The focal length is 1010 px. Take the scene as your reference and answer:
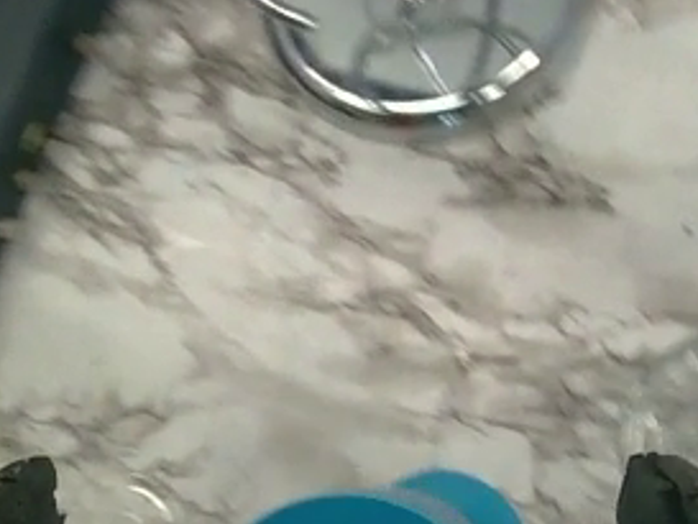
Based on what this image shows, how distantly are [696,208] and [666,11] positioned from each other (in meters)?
0.087

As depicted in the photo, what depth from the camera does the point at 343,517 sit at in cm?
26.6

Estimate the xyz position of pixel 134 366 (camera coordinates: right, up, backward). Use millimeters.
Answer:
(-99, -49, -466)

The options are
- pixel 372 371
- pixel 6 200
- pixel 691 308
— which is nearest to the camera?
pixel 691 308

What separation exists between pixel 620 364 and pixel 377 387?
10.4 cm

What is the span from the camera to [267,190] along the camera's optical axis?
465mm

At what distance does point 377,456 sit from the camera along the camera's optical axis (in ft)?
1.415

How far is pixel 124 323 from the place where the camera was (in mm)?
471

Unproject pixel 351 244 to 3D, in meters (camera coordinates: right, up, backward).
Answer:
(0.002, 0.007, -0.451)

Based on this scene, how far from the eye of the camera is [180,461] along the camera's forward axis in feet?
1.486

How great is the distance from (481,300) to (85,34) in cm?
22.5

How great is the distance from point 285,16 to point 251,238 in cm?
10.0

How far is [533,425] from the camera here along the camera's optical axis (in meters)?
0.418

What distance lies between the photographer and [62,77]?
0.482 metres

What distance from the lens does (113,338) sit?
471 mm

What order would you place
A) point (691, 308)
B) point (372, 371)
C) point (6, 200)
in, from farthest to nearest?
point (6, 200)
point (372, 371)
point (691, 308)

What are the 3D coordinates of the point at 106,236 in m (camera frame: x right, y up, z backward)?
(-0.114, 0.011, -0.481)

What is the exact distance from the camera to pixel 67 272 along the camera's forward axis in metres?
0.483

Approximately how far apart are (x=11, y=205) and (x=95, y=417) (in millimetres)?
108

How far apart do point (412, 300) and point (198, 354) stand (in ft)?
0.335

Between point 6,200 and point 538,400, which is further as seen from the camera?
point 6,200

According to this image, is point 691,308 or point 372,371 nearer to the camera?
point 691,308

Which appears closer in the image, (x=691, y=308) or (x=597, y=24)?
(x=691, y=308)
